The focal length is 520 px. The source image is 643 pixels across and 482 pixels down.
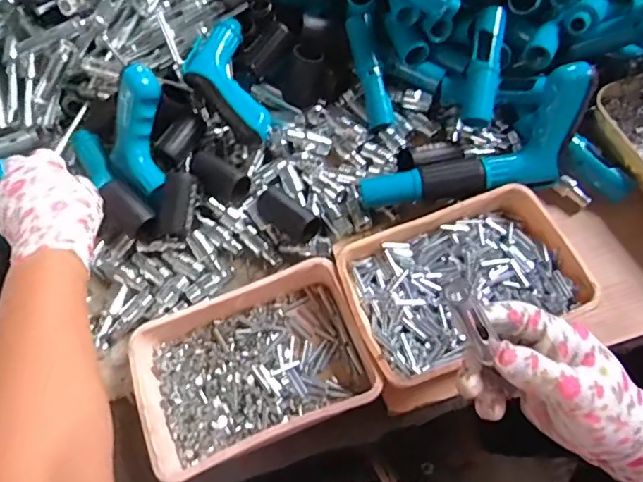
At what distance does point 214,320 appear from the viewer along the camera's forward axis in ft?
1.662

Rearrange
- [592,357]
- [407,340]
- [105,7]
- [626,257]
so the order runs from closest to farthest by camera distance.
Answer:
1. [592,357]
2. [407,340]
3. [626,257]
4. [105,7]

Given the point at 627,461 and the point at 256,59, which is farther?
the point at 256,59

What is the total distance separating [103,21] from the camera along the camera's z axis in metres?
0.579

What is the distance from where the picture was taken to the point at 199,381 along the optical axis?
489 millimetres

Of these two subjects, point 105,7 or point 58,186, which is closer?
point 58,186

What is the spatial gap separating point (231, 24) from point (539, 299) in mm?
433

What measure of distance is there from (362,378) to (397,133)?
0.903 ft

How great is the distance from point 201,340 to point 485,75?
395 mm

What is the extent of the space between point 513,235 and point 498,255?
1.36 inches

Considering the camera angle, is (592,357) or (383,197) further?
(383,197)

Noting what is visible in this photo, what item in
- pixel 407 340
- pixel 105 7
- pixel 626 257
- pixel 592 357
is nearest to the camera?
pixel 592 357

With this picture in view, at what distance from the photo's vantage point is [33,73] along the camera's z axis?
0.601 m

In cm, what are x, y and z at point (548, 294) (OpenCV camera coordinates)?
(20.6, 4.8, 46.8)

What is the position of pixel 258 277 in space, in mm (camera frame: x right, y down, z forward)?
(-65, 38, 530)

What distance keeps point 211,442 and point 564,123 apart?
43.9cm

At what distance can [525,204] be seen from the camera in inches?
20.03

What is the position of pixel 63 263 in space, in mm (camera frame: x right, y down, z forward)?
(-210, 19, 421)

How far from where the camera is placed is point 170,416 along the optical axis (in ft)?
1.543

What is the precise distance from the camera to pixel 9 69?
0.589 metres

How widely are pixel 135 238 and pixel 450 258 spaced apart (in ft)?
1.055

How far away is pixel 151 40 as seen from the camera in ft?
1.995

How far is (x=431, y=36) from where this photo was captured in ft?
1.854
